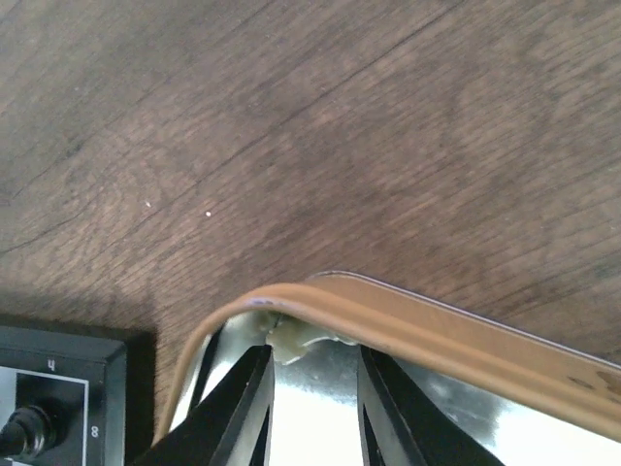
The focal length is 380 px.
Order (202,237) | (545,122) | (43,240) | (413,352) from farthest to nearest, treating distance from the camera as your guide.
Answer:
1. (43,240)
2. (202,237)
3. (545,122)
4. (413,352)

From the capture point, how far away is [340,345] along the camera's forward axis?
0.378 ft

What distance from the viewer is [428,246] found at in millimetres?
111

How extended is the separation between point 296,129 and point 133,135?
6.6 centimetres

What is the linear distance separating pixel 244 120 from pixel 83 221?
7.8 cm

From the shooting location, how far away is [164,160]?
0.458ft

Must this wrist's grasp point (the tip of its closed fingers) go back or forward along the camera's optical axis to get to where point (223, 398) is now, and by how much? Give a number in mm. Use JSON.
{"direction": "back", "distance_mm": 29}

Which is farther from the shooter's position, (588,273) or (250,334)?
(250,334)

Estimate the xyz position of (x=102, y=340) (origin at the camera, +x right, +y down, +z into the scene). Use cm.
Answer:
(-7.0, 3.6, 12.7)

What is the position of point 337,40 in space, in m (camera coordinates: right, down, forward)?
(0.009, -0.062, 0.121)

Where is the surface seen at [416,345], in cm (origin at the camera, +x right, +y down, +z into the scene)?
(2.3, 2.4, 8.0)

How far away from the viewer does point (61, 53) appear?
0.16 metres

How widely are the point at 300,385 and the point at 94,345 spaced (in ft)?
0.23

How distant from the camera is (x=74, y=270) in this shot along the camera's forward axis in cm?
15.1

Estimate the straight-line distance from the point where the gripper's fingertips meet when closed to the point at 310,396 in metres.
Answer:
0.03

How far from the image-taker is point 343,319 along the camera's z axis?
0.280 feet

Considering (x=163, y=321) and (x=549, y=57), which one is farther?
(x=163, y=321)

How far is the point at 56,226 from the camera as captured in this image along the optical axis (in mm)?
154

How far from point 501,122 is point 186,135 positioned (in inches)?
4.07

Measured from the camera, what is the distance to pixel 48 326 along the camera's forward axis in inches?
5.53

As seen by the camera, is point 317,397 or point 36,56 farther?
point 36,56

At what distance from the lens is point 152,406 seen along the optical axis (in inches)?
5.36

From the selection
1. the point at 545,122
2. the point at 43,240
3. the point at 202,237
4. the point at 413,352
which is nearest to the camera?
the point at 413,352

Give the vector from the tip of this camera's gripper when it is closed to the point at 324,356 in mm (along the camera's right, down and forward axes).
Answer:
(3, 4, 21)

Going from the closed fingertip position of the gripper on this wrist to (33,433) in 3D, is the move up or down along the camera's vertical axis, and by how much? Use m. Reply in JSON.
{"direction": "down", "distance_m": 0.032}

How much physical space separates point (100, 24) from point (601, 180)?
18.3 cm
